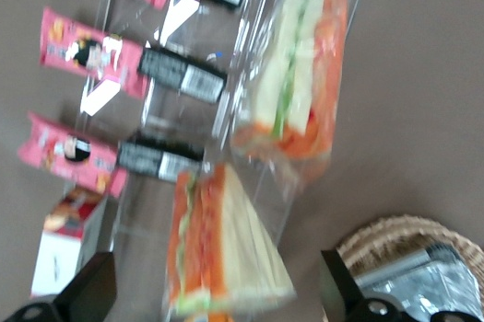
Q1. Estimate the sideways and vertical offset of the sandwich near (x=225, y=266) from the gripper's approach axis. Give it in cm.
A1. It's 0.1 centimeters left and 3.7 centimeters down.

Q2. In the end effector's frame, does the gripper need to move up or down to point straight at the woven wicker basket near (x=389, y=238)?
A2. Shift down.

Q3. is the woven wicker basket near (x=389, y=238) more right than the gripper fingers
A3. Yes.

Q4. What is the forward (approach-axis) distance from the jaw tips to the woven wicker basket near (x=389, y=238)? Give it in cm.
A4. 26.2 centimeters from the fingertips.

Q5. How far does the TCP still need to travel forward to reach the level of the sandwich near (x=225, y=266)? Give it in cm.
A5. Around 5.9 centimeters forward.

